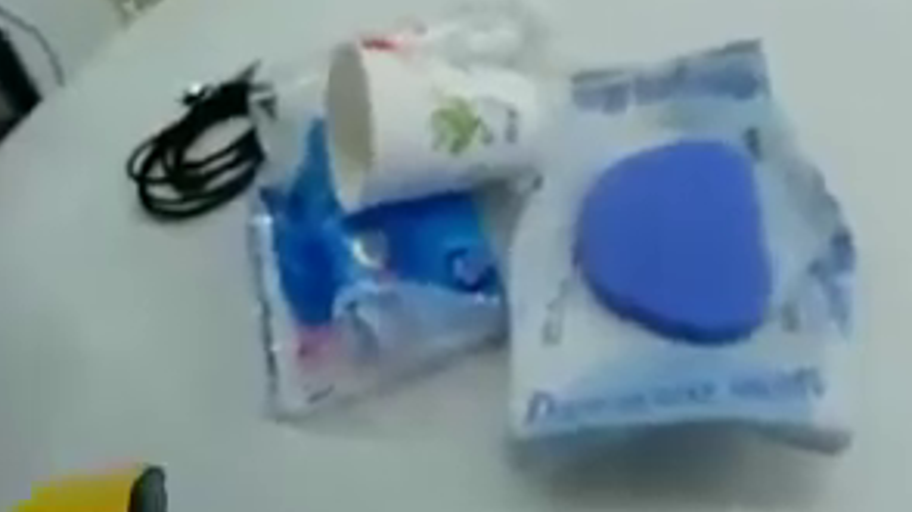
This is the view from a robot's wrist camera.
**Am I right that the blue disc is wider than 0.17 m?
(A) No (B) Yes**
(A) No

**Camera-to-blue disc range?
(A) 0.166 m (B) 0.241 m (C) 0.349 m**
(B) 0.241 m

